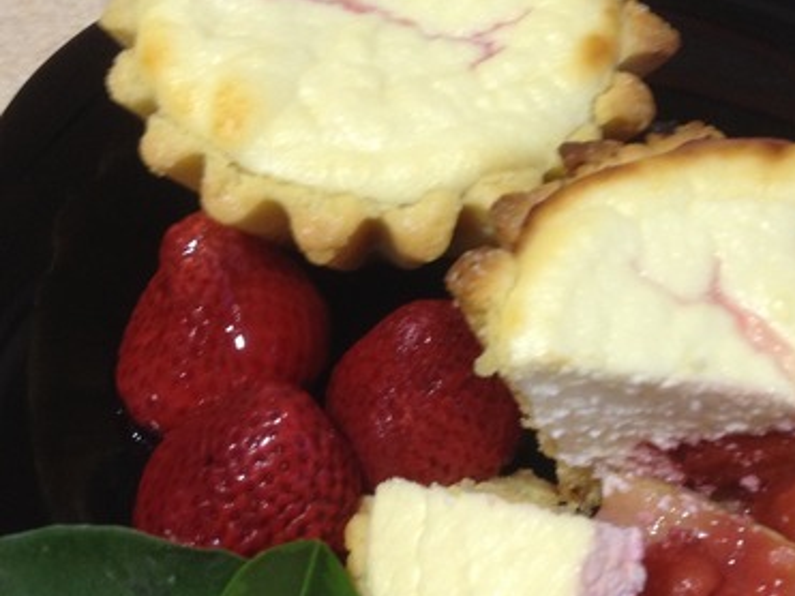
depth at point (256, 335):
0.36 m
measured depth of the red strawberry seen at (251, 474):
0.35 m
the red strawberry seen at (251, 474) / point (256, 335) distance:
0.03 m
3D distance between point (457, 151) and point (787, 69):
0.08 m
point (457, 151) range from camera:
0.36 m
